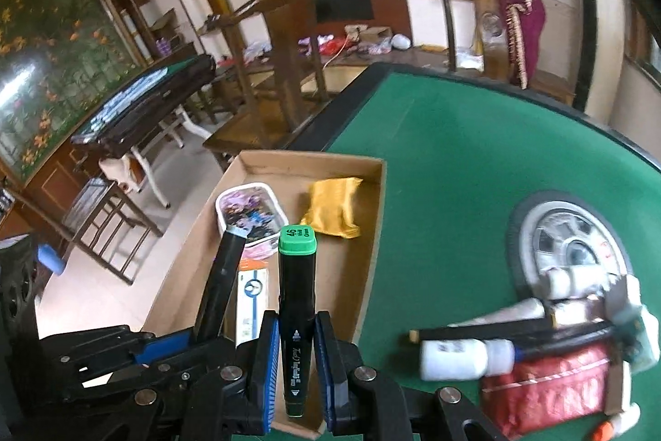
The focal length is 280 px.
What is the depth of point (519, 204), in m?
0.265
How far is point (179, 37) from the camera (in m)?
2.317
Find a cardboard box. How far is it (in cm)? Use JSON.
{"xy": [345, 263], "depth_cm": 28.7}
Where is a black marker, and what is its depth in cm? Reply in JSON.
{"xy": [297, 242], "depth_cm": 10.8}
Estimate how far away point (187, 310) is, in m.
0.300
